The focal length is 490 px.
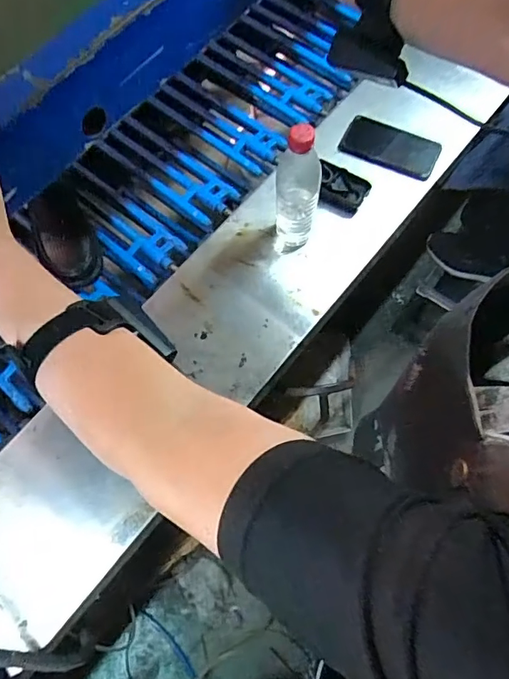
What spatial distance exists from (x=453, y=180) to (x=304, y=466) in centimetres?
79.6

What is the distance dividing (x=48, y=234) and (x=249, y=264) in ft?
1.09

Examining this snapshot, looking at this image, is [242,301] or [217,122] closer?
[242,301]

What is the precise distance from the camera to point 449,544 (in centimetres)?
19.7

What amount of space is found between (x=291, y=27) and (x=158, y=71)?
2.321 feet

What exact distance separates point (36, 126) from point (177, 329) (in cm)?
38.0

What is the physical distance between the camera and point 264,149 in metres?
0.89

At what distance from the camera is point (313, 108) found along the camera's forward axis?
963 mm

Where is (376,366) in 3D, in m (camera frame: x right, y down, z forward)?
(0.368, 0.080, 1.467)

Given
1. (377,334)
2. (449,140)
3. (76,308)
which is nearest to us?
(76,308)

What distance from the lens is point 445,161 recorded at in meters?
0.82

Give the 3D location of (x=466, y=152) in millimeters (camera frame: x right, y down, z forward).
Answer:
(364, -320, 838)

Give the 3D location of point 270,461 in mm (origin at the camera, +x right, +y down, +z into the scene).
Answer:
(8, 60, 241)

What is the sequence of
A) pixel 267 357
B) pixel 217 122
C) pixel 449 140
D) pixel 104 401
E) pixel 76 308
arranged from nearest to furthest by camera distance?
pixel 104 401 → pixel 76 308 → pixel 267 357 → pixel 449 140 → pixel 217 122

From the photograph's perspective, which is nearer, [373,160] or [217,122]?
[373,160]

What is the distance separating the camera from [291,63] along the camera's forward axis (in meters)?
1.06

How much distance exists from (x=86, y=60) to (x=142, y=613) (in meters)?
1.26

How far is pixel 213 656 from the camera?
3.840 ft

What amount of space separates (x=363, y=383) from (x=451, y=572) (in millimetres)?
1303

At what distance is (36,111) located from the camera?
0.38m

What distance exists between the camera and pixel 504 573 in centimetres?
17.7

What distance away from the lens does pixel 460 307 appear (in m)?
0.37

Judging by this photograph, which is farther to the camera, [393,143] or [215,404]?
[393,143]
